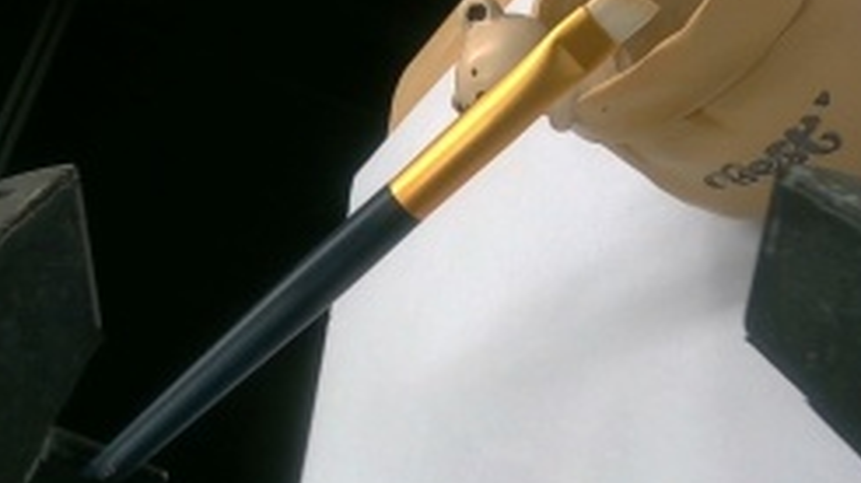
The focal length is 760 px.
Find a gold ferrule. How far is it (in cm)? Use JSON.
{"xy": [565, 57], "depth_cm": 10.5}
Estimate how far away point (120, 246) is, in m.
1.24
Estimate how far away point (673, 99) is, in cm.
16.3
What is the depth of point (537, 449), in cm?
27.8
